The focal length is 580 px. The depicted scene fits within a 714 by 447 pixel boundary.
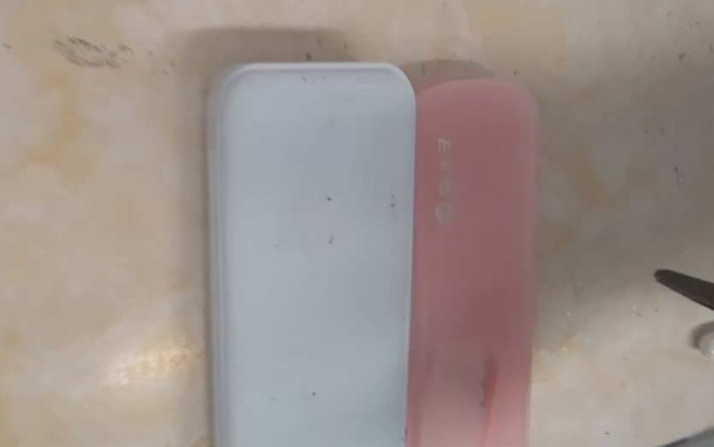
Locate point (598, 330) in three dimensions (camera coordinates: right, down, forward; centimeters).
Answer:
(13.1, 5.4, 37.3)

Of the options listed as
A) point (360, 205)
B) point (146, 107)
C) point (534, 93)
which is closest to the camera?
point (146, 107)

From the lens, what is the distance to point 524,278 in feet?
1.047

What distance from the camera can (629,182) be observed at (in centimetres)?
35.6

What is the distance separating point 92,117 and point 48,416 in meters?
0.126

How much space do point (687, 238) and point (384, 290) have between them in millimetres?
212

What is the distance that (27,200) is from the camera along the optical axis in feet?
0.709

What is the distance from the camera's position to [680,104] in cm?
35.9

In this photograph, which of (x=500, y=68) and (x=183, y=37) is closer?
(x=183, y=37)

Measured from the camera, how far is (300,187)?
0.239 m

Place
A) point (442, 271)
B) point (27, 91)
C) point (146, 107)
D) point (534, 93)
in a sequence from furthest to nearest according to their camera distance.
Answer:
point (534, 93), point (442, 271), point (146, 107), point (27, 91)

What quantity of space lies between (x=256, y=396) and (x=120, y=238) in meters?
0.087

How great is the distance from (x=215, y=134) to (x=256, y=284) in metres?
0.061

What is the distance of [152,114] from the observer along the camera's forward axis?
0.231m

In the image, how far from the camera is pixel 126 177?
0.232 metres

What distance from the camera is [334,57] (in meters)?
0.262

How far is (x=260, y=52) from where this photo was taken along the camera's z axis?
0.806 ft

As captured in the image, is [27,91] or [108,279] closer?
[27,91]

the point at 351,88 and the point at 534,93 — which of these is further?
the point at 534,93

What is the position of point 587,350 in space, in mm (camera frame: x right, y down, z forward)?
(125, 65, 373)

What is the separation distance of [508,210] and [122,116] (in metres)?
0.190

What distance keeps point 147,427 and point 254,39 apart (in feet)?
0.570

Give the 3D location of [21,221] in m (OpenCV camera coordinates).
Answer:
(-0.139, 0.000, 0.217)
